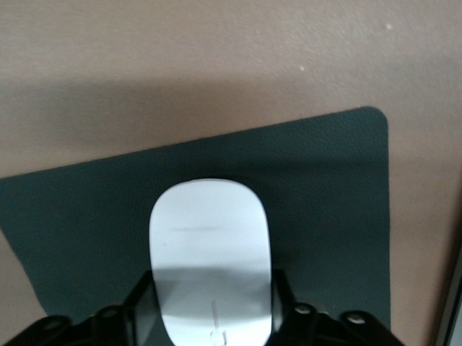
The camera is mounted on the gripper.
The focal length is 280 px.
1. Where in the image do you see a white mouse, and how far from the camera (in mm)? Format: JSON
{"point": [209, 251], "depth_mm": 136}
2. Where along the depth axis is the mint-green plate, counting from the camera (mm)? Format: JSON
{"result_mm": null}
